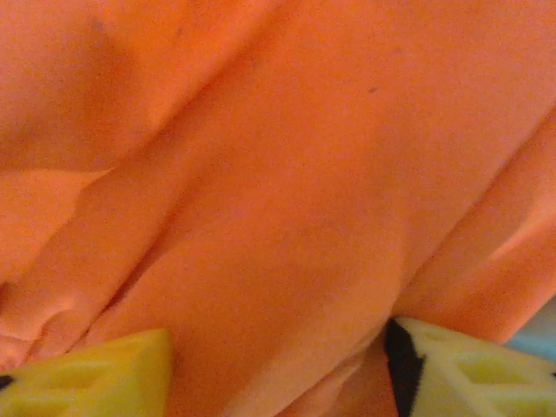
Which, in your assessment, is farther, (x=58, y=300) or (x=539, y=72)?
(x=58, y=300)

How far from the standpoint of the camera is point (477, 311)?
89 mm

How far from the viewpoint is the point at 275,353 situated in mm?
86

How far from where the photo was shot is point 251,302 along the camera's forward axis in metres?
0.09

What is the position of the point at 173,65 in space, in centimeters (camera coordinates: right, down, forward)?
(-2.5, -3.5, 8.3)

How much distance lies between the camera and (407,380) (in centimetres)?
7.8

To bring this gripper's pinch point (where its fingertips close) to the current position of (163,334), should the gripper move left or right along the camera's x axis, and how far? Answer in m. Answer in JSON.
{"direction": "left", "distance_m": 0.029}

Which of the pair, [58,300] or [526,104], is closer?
[526,104]

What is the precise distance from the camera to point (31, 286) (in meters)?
0.10

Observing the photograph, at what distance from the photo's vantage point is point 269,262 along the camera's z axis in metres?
0.09

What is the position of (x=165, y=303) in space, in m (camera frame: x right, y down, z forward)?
(-0.029, 0.025, 0.091)

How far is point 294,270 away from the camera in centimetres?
8.5

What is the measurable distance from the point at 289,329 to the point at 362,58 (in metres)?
0.07

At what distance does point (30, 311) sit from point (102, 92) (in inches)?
2.76

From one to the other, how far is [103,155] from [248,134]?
0.130ft

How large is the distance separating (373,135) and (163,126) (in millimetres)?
53

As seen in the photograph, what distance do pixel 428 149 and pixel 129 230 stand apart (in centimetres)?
8.0

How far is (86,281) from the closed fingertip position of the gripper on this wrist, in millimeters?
58

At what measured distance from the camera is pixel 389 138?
3.09 inches

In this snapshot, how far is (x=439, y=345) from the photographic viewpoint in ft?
0.24

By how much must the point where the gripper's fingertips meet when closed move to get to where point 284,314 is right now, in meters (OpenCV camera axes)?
(0.001, -0.009, -0.008)

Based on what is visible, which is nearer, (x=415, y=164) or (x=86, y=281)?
(x=415, y=164)

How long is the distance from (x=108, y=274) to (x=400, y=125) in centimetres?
8.8

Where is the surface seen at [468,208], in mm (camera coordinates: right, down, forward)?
(47, 0, 82)
